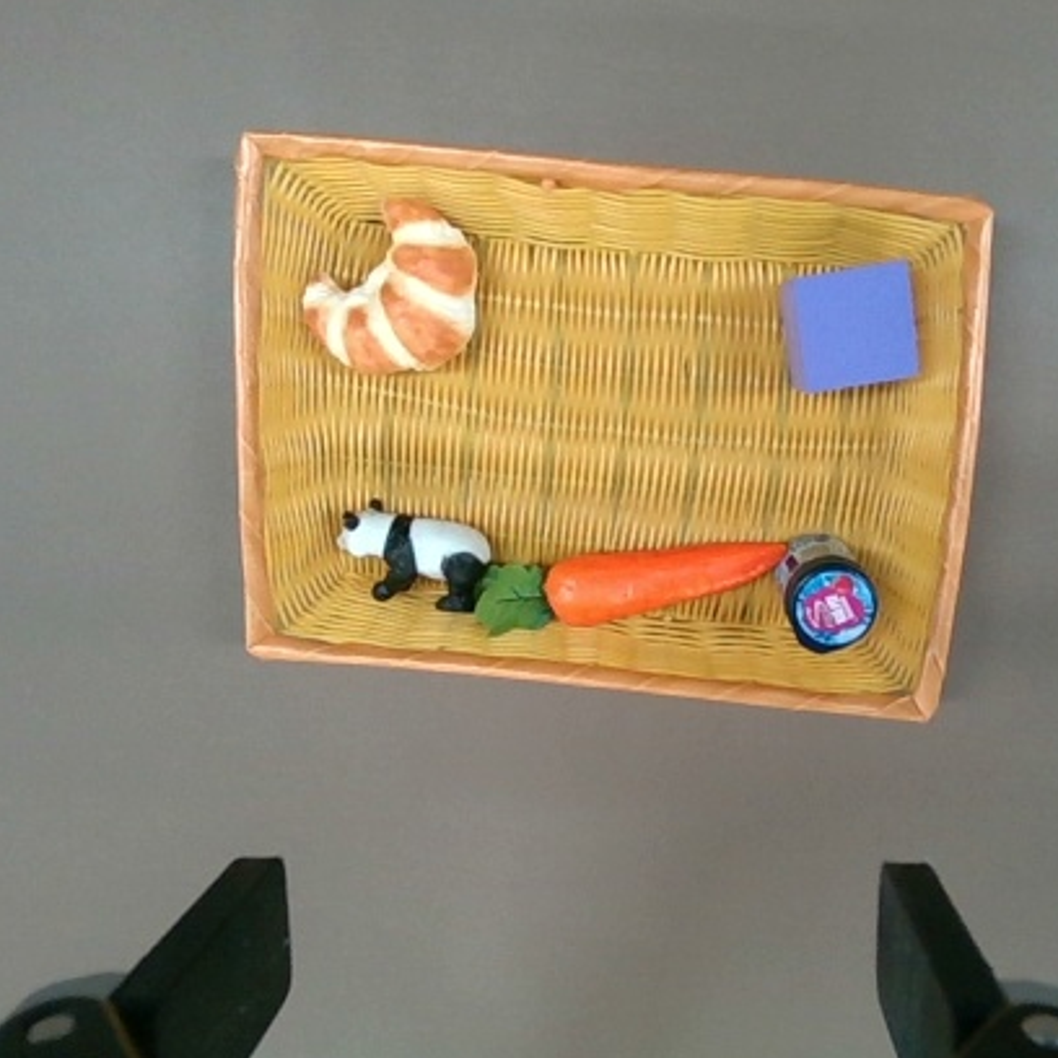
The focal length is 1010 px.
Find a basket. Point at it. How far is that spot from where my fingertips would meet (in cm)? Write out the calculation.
Where the fingertips would meet: at (583, 922), depth ≈ 16.4 cm
Basket: at (618, 413), depth ≈ 60.0 cm
Ahead = object depth − fingertip depth = 60.0 − 16.4 = 43.6 cm
Right of the fingertips ≈ -0.6 cm
Down from the fingertips ≈ -13.9 cm
Total distance = √(ahead² + right² + down²) = √(43.6² + (-0.6)² + (-13.9)²) = 45.8 cm
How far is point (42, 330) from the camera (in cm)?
60.2
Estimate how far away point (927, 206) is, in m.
0.516
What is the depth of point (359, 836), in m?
0.659
